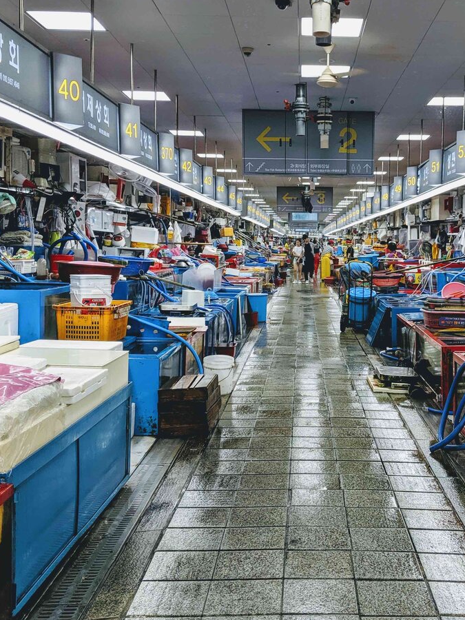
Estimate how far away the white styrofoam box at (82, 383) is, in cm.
271.1
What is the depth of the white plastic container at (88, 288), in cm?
412.5
